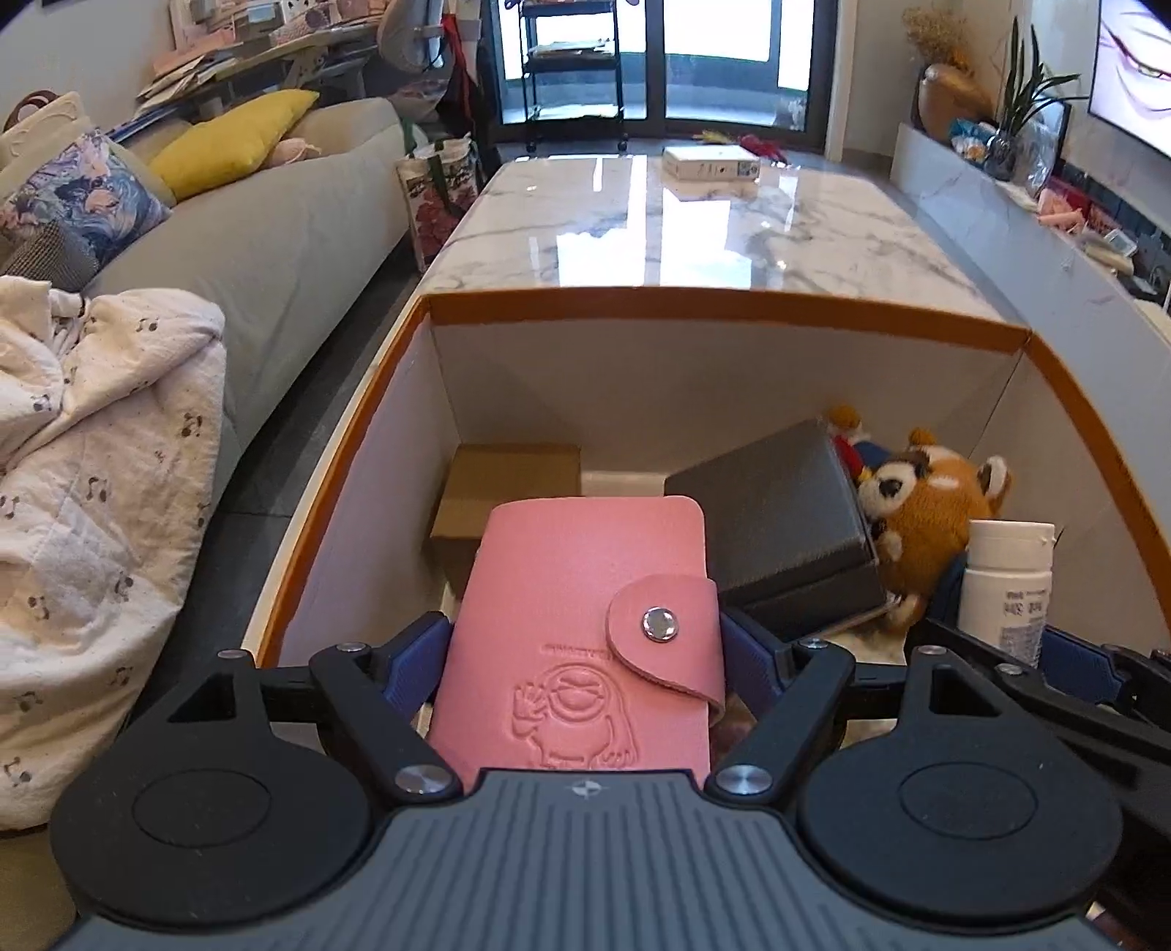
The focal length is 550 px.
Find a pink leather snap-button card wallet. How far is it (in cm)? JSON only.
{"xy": [585, 630], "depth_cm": 12.8}
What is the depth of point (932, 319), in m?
0.221
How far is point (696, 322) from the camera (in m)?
0.246
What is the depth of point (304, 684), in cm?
8.5
